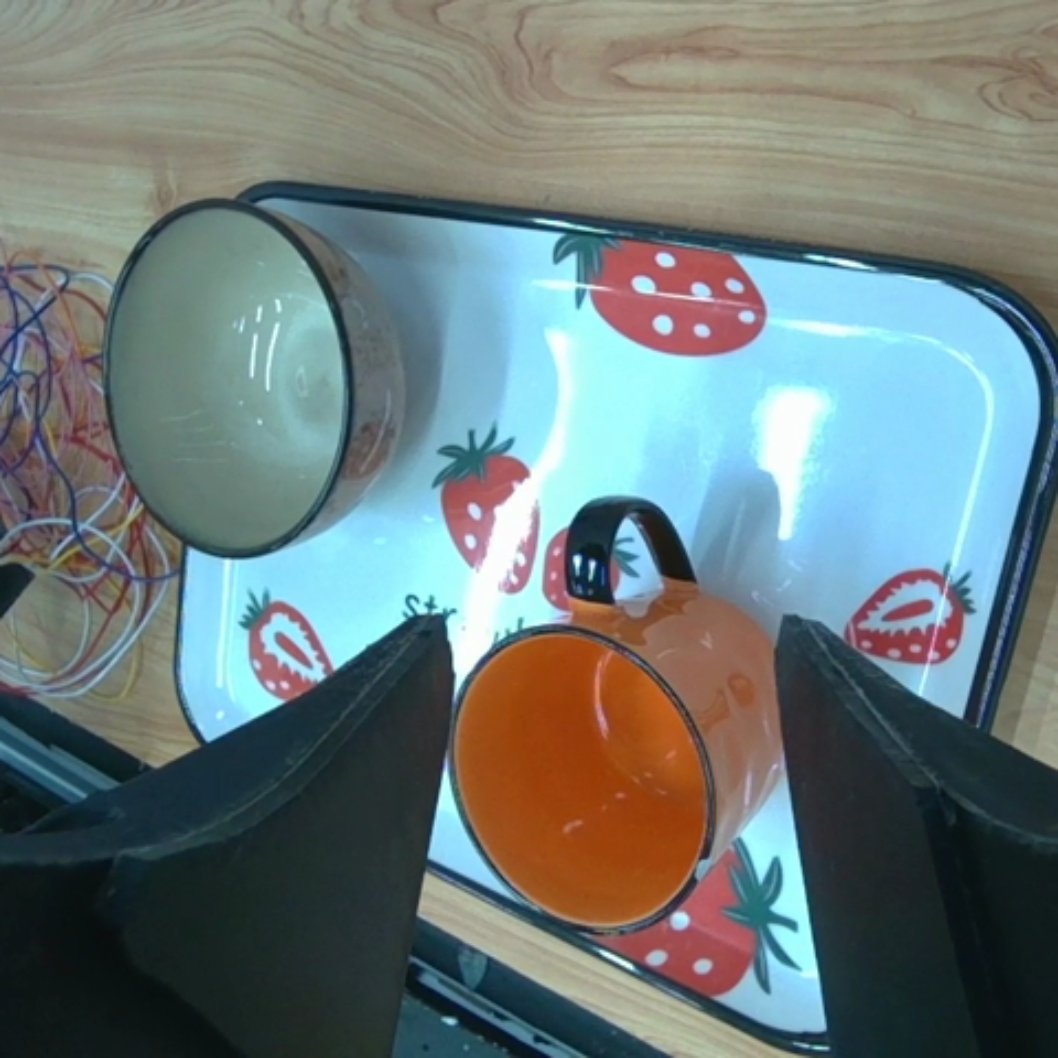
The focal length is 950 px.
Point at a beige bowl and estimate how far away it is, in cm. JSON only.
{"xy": [250, 340], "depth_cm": 38.8}
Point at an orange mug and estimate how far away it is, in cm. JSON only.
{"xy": [616, 739], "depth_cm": 34.8}
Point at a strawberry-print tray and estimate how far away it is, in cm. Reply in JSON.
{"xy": [799, 391], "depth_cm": 31.1}
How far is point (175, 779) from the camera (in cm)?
8.4
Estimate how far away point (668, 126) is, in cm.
32.6
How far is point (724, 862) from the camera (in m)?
0.344
